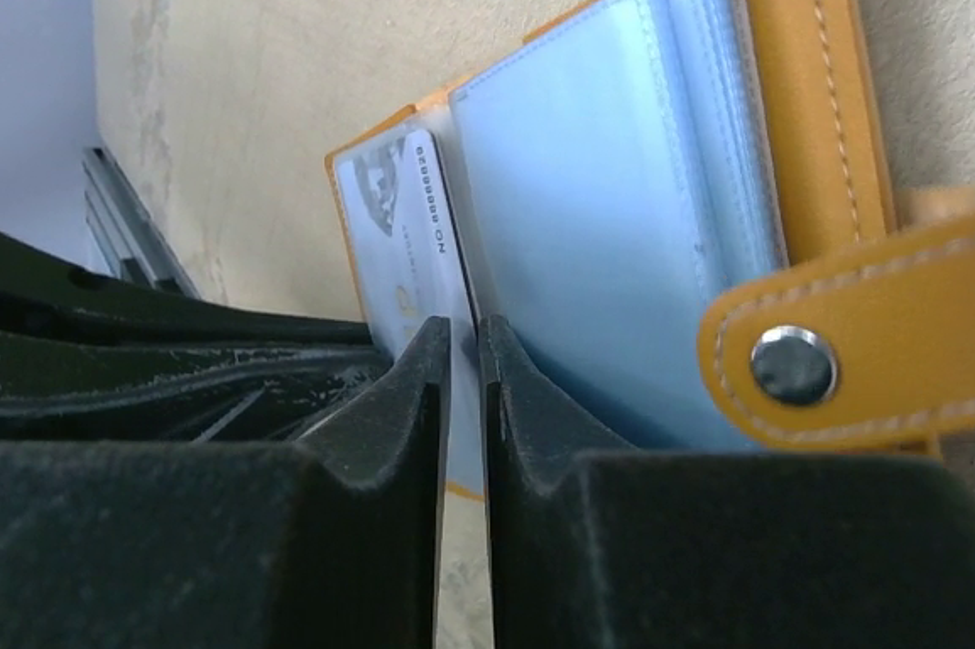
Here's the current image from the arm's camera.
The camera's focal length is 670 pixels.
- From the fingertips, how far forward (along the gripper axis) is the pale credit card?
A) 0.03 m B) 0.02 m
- A
